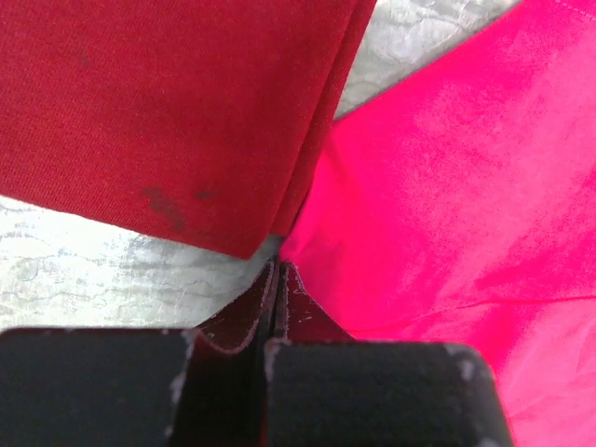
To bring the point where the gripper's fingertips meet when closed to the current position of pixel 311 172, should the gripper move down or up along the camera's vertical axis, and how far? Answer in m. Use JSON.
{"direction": "up", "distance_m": 0.037}

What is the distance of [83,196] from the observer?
0.109 m

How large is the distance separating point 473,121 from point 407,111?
0.030 meters

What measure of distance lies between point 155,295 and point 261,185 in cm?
6.5

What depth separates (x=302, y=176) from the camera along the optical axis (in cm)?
13.0

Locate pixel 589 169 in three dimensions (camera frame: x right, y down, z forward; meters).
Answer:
(0.135, -0.026, 0.166)

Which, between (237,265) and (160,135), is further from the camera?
(237,265)

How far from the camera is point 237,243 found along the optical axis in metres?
0.132

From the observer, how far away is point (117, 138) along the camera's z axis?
0.104 m

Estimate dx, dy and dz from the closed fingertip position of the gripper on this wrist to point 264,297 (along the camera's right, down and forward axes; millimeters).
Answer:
(-3, 2, -48)

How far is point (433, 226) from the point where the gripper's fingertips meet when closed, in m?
0.068

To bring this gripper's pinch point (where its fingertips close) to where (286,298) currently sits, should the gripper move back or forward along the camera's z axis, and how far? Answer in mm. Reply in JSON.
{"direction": "back", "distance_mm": 48}

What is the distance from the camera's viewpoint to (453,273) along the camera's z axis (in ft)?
0.548

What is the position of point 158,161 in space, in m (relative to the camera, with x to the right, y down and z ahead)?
(-0.042, -0.020, 0.110)

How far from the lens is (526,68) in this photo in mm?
143

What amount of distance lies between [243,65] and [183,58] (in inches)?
0.66

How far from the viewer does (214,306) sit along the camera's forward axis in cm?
15.3

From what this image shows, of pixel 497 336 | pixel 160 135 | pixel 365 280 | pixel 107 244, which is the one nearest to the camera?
pixel 160 135

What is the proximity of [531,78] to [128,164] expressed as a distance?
15.5 cm

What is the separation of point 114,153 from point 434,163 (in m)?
0.118

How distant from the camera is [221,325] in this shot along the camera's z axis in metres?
0.081

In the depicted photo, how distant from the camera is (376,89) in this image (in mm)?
136

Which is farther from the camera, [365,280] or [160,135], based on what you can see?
[365,280]

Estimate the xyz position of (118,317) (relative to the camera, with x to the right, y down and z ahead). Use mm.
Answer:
(-71, 36, 144)

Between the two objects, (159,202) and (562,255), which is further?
(562,255)

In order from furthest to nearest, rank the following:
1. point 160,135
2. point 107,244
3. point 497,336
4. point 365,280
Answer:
point 497,336 → point 365,280 → point 107,244 → point 160,135

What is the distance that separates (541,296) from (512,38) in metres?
0.121
